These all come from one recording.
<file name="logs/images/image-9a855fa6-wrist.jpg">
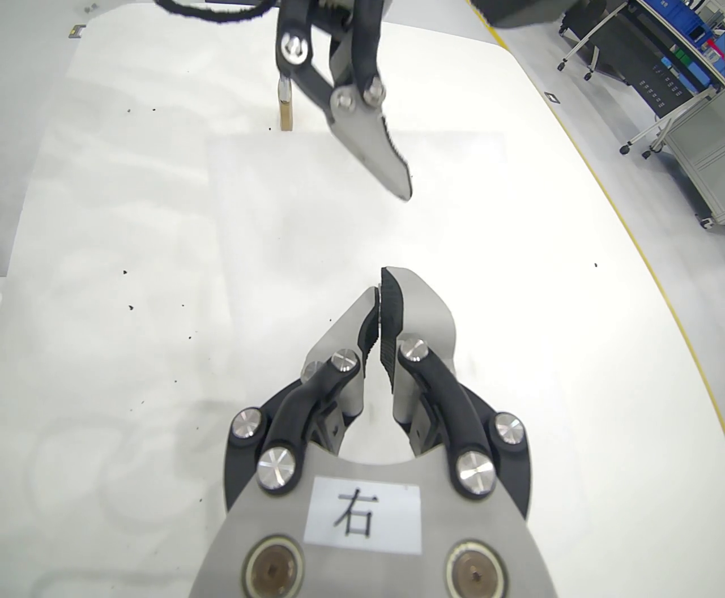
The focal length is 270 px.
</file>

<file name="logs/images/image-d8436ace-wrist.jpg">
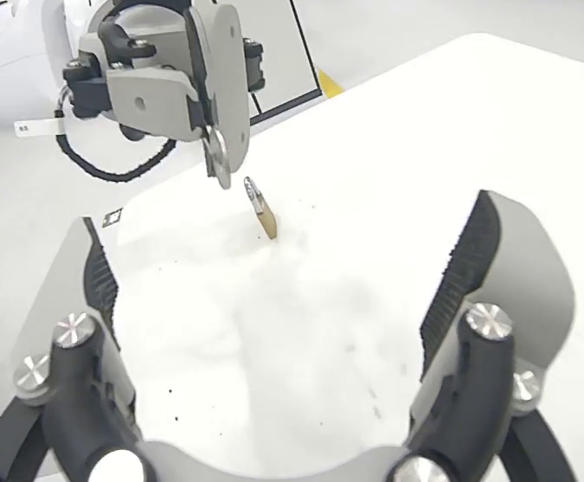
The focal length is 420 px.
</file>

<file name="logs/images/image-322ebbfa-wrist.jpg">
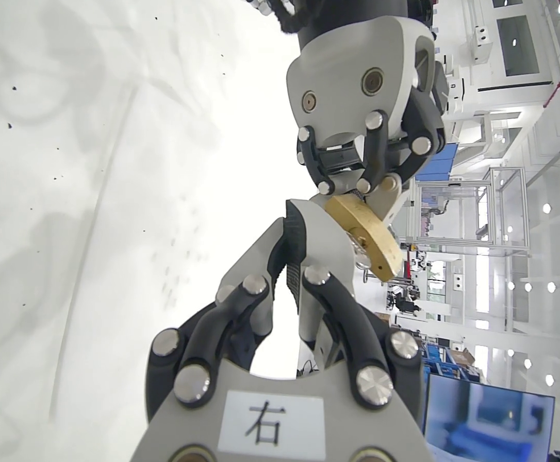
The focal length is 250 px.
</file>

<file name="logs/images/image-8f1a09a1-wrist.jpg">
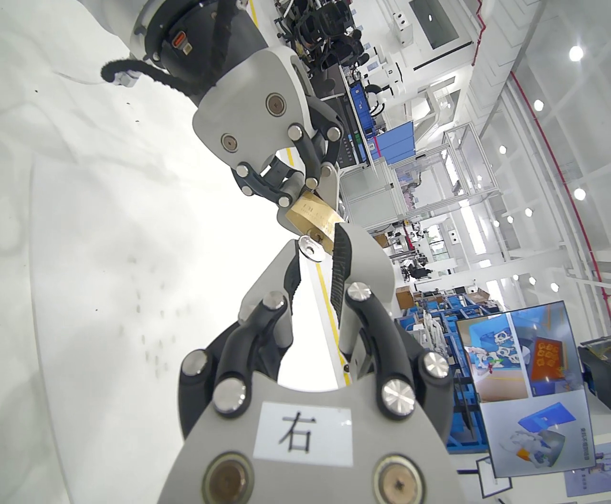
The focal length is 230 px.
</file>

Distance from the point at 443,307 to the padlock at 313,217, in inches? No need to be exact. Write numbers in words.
Two hundred forty-one inches.

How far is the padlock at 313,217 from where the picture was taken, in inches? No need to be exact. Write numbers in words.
Six inches.

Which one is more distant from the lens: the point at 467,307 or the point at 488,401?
The point at 467,307.

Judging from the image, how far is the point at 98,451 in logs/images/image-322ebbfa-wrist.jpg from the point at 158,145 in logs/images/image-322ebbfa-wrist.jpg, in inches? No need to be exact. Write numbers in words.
Twelve inches.

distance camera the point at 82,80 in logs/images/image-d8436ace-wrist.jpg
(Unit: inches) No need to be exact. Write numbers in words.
Eight inches.

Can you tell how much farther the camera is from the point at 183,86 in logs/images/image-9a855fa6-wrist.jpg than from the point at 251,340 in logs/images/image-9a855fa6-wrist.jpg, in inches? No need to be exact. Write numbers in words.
Three inches.

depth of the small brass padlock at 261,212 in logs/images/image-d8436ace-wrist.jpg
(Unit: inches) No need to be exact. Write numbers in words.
Seventeen inches.

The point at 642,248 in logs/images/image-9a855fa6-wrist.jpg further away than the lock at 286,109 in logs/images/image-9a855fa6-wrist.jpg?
Yes.

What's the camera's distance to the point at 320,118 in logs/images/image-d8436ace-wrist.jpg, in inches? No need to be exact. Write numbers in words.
Twenty-three inches.

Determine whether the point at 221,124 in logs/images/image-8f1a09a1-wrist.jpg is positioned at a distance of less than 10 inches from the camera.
Yes.

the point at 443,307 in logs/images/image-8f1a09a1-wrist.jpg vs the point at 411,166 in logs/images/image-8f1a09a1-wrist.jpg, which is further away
The point at 443,307 in logs/images/image-8f1a09a1-wrist.jpg.

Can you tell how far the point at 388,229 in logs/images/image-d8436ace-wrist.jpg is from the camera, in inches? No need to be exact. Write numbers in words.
Fifteen inches.

